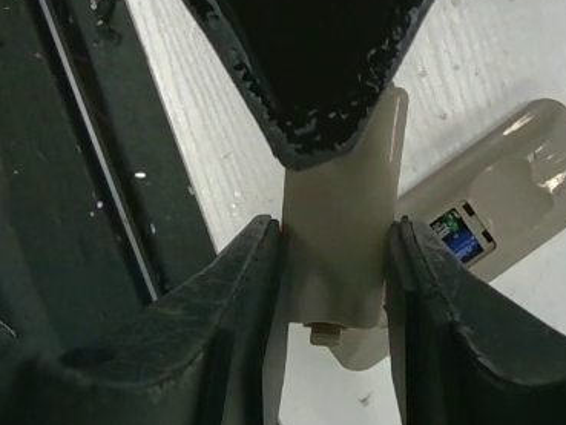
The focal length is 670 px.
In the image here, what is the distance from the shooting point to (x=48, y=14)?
0.906ft

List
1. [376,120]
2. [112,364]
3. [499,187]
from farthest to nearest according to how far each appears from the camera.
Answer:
[499,187], [376,120], [112,364]

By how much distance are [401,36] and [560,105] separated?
0.185m

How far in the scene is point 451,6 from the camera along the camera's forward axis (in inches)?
10.34

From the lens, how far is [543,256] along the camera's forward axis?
275 mm

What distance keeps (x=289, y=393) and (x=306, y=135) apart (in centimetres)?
21.0

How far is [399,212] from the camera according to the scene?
0.848ft

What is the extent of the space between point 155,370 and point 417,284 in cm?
4.7

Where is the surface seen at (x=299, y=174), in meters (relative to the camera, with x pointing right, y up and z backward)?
(0.004, 0.008, -0.142)

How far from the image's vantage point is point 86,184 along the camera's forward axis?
284 millimetres

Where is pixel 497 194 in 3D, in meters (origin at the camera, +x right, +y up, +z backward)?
(0.083, 0.007, -0.252)

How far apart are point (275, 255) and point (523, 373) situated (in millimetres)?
64

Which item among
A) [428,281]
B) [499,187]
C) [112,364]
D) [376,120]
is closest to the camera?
[112,364]

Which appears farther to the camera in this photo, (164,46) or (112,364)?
(164,46)

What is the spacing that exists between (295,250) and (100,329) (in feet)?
0.556

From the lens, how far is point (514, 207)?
0.252 meters

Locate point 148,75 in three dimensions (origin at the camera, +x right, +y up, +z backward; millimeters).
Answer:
(-55, 56, -277)

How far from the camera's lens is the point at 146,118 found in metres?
0.280

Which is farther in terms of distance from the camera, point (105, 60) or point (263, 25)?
point (105, 60)

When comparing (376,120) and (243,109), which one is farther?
(243,109)

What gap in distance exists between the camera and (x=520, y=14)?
26.1 cm

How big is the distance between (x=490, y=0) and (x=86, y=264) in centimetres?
20.0

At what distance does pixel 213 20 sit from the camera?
0.278ft
